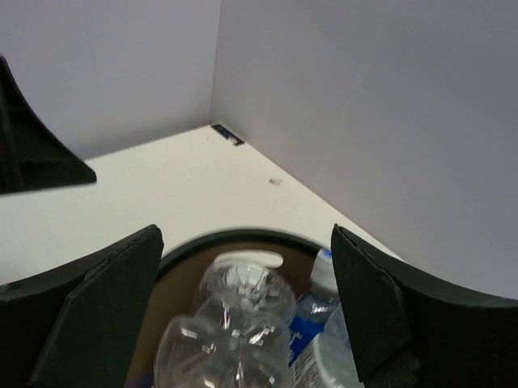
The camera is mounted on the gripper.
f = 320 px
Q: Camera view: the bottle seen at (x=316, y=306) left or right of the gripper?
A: right
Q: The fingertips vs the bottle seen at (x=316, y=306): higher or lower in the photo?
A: higher
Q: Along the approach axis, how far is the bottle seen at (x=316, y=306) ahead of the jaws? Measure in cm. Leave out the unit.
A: 0.6
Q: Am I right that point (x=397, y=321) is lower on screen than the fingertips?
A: yes
